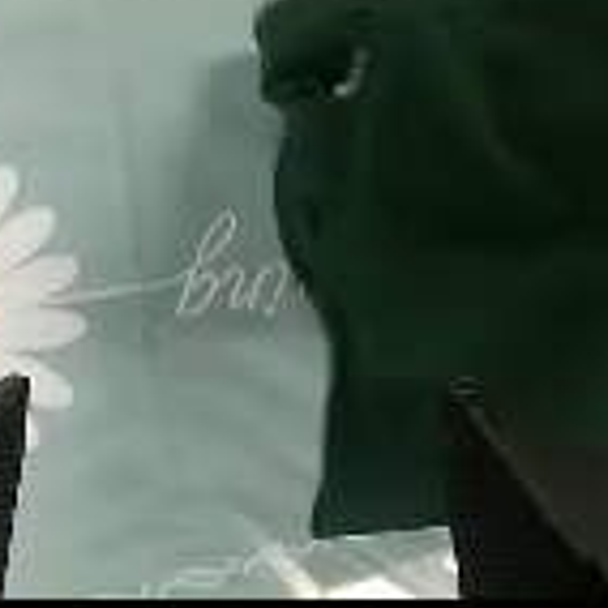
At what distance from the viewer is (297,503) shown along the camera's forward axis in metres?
0.401

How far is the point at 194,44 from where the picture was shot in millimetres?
369

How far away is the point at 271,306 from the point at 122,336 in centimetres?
6.0

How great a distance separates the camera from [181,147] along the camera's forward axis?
0.368m

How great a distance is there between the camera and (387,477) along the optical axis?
0.403 meters

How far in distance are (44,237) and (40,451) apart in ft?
0.239

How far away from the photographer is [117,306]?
0.359 m

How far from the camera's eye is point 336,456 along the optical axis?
15.86 inches

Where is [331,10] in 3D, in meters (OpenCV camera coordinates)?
(0.011, -0.112, 0.389)

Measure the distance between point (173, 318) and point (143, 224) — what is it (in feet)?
0.118

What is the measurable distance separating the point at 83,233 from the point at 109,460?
8.0cm

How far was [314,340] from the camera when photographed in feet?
1.310

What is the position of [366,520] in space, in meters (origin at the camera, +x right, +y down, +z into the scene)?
(0.024, 0.085, 0.410)

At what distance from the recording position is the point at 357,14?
389 millimetres

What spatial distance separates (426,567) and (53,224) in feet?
0.688

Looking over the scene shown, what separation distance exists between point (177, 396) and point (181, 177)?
79 mm

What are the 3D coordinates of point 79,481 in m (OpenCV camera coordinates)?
(-0.078, 0.062, 0.356)

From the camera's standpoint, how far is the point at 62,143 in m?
0.347
